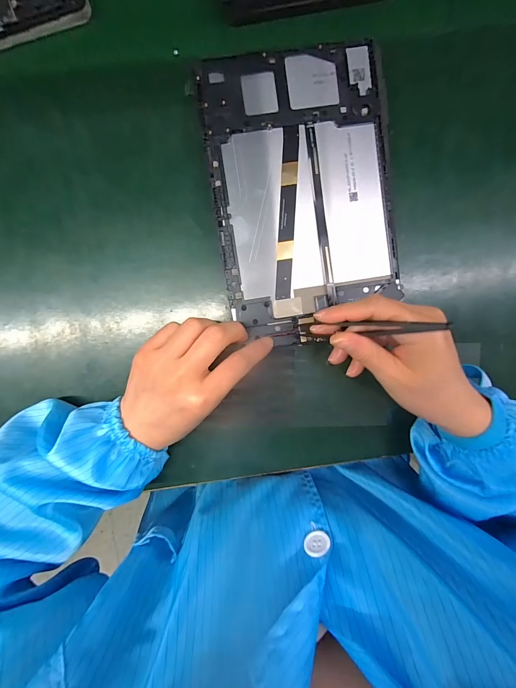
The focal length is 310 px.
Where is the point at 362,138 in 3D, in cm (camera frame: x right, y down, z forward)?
(9.0, -17.7, 26.3)

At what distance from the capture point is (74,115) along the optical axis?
27.3cm

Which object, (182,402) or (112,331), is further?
(112,331)

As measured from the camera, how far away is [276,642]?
6.70 inches

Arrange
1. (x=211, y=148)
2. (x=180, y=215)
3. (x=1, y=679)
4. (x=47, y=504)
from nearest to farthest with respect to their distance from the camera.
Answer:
(x=1, y=679) → (x=47, y=504) → (x=211, y=148) → (x=180, y=215)

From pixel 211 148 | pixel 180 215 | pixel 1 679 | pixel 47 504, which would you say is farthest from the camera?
pixel 180 215

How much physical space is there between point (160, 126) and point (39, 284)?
18.0 centimetres

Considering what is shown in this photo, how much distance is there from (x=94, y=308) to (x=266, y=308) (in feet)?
0.531

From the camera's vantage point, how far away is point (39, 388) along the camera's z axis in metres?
0.291

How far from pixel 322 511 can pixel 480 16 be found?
47.0 cm

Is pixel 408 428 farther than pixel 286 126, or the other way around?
pixel 408 428

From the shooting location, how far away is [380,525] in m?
0.244

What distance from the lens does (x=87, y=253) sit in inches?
11.12

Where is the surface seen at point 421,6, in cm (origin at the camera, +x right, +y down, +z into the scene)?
(14.6, -30.1, 27.3)

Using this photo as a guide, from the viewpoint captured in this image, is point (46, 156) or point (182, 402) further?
point (46, 156)

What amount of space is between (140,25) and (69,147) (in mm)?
132

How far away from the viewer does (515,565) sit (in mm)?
203

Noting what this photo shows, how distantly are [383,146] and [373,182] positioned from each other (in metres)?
0.033

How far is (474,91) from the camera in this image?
29.0 centimetres

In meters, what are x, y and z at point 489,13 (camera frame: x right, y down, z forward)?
(0.214, -0.306, 0.284)

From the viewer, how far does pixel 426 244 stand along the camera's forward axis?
296 millimetres

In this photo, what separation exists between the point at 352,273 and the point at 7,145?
1.057ft

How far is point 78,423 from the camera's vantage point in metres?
0.238
